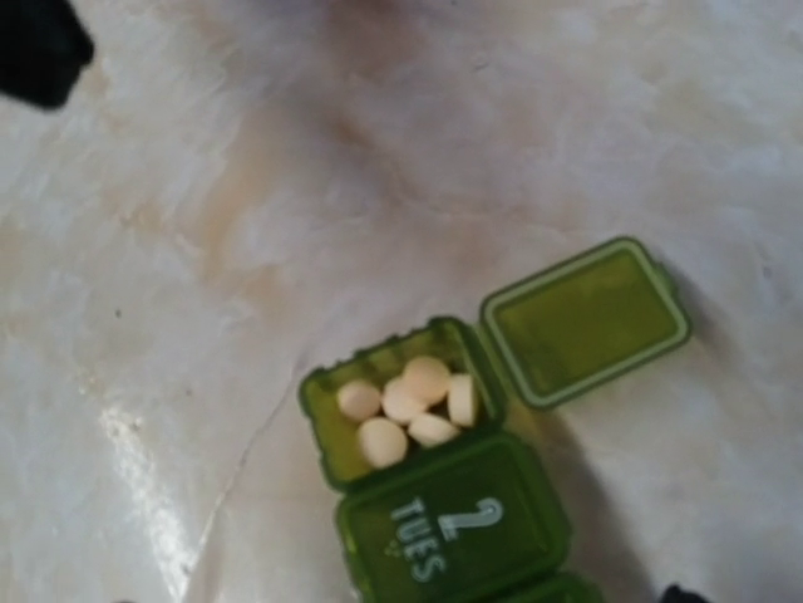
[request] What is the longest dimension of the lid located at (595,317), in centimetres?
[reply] 4.1 centimetres
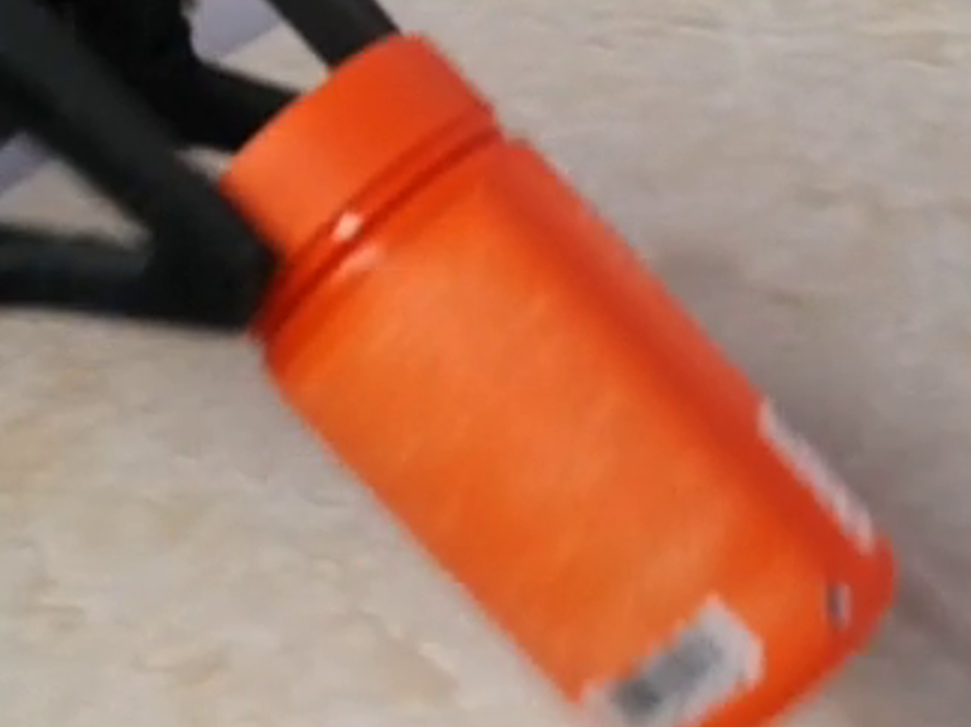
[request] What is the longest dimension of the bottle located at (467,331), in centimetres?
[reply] 10.8 centimetres
